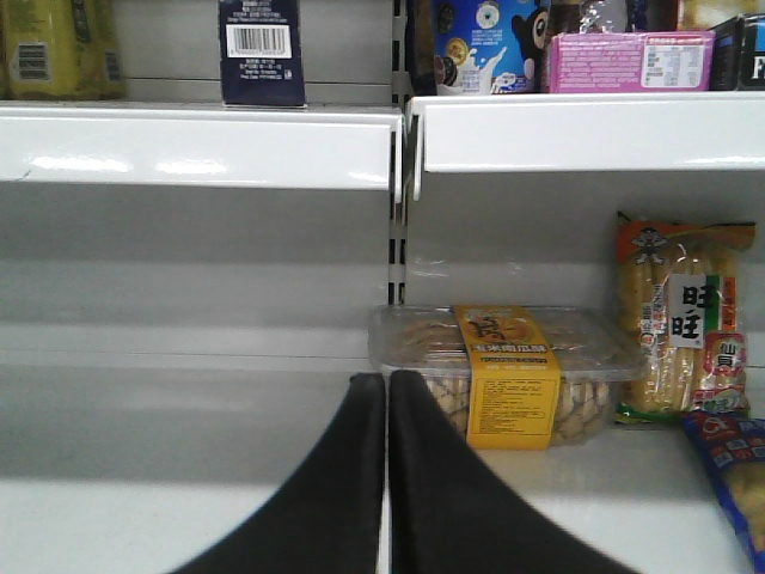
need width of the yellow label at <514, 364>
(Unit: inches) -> About 2.8 inches, judging by the image.
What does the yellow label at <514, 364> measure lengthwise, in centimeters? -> Around 14.3 centimeters long.
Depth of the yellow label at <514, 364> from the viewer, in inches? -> The depth is 19.0 inches.
